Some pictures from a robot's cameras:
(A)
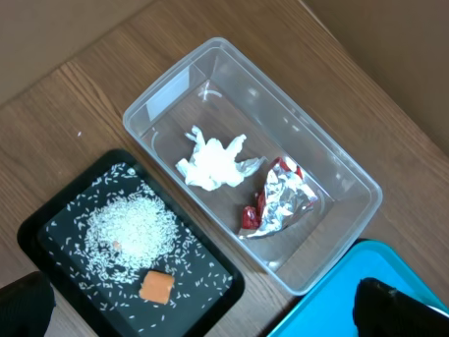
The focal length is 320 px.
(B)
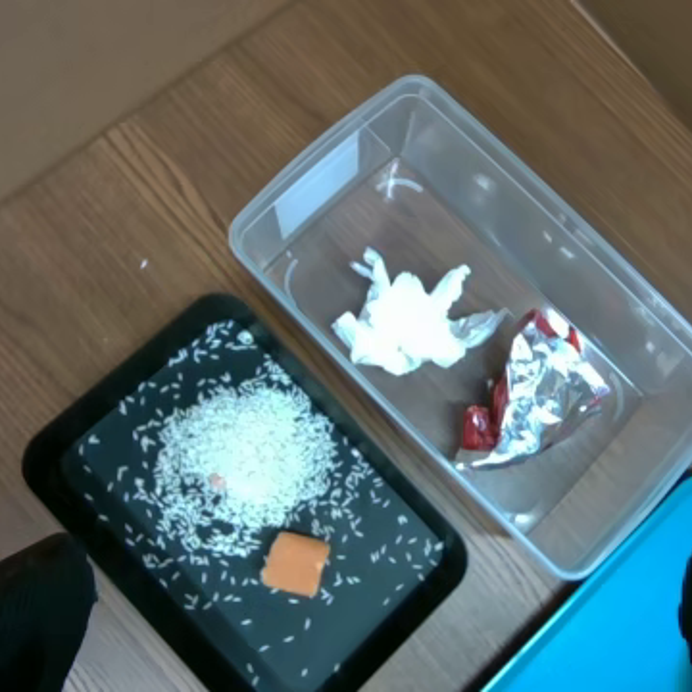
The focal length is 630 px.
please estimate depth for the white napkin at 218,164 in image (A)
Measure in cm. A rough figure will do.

46 centimeters.

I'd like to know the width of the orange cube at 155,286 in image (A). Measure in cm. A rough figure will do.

4 centimeters.

